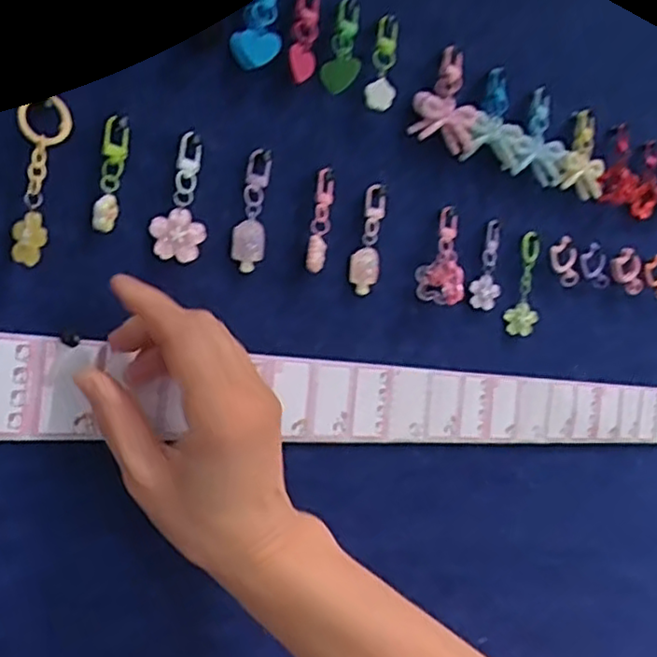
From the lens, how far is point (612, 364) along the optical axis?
58.6cm

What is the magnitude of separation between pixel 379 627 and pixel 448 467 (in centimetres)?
20.3

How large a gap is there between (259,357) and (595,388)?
31.9 cm

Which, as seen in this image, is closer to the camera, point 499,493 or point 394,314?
point 394,314

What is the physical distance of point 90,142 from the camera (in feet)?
1.093

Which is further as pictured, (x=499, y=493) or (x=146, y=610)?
(x=499, y=493)

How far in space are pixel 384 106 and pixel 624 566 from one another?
0.474m

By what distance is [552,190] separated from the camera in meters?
0.523

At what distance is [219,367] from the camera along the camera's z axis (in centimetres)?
31.2

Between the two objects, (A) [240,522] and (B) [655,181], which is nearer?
(A) [240,522]

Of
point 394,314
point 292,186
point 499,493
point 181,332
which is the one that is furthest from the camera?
point 499,493

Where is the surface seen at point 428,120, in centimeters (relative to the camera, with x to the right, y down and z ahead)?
(6.6, -13.6, 44.5)

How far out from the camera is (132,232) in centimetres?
35.5

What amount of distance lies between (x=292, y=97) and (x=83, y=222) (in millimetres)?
146

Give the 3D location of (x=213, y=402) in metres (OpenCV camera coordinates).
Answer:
(-0.051, 0.033, 0.302)

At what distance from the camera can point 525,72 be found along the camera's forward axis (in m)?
0.502

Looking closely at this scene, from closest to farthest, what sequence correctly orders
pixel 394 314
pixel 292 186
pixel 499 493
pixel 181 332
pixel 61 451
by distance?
pixel 181 332 → pixel 61 451 → pixel 292 186 → pixel 394 314 → pixel 499 493

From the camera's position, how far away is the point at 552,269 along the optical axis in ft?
1.749

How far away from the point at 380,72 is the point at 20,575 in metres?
0.343

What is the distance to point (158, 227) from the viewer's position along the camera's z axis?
361 millimetres

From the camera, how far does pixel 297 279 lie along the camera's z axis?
41.4cm

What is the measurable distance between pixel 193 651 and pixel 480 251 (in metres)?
0.325

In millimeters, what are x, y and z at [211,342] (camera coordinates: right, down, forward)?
(-54, 6, 316)
